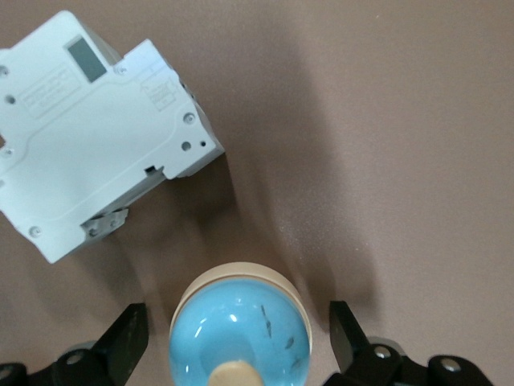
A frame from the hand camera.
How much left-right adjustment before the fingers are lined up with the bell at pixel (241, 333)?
4 millimeters right
